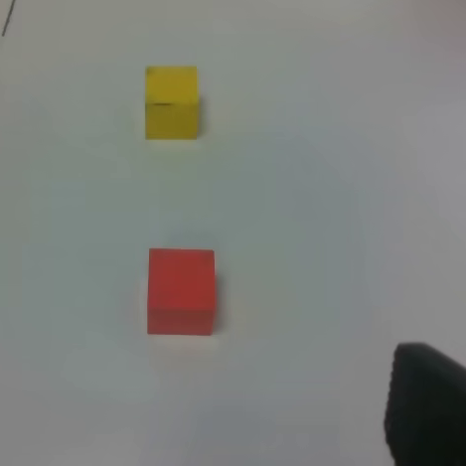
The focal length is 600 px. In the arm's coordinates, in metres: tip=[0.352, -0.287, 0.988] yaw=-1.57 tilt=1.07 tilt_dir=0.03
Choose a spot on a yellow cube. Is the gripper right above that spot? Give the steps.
Yellow cube: at (171, 102)
Spot straight below the gripper: below the image
Error right in the image: about 0.014 m
Error up in the image: about 0.299 m
Image right, in the arm's axes = (cos(yaw), sin(yaw)) = (cos(-1.57), sin(-1.57)) = (0.001, -1.000)
Image up, in the arm's axes = (-sin(yaw), cos(yaw)) = (1.000, 0.001)
Move = error right * image right + error up * image up = 0.014 * (0.001, -1.000) + 0.299 * (1.000, 0.001) = (0.299, -0.014) m
Goal = tip + move = (0.352, -0.287) + (0.299, -0.014) = (0.651, -0.301) m
Distance to move = sqrt(0.299^2 + (-0.014)^2) = 0.299 m
Lined up (within 0.02 m)? 0.299 >= 0.02, so no
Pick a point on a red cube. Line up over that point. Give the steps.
Red cube: at (181, 292)
Spot straight below the gripper: below the image
Error right in the image: about 0.014 m
Error up in the image: about 0.140 m
Image right, in the arm's axes = (cos(yaw), sin(yaw)) = (cos(-1.57), sin(-1.57)) = (0.001, -1.000)
Image up, in the arm's axes = (-sin(yaw), cos(yaw)) = (1.000, 0.001)
Move = error right * image right + error up * image up = 0.014 * (0.001, -1.000) + 0.140 * (1.000, 0.001) = (0.140, -0.014) m
Goal = tip + move = (0.352, -0.287) + (0.140, -0.014) = (0.492, -0.301) m
Distance to move = sqrt(0.140^2 + (-0.014)^2) = 0.141 m
Lined up to begin with (within 0.02 m)? 0.141 >= 0.02, so no
